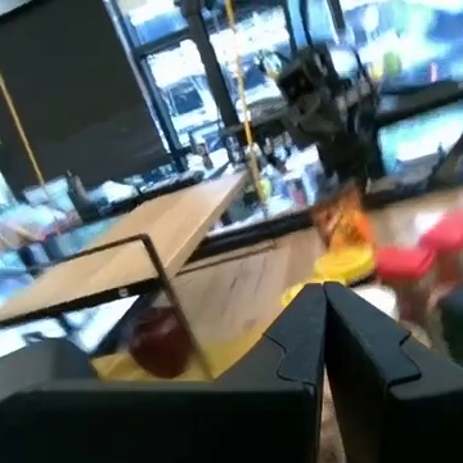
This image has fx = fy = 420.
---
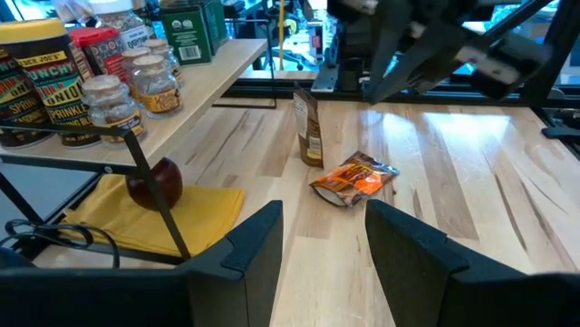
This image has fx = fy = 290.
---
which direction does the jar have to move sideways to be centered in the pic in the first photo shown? left
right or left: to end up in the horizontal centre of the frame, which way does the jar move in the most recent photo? right
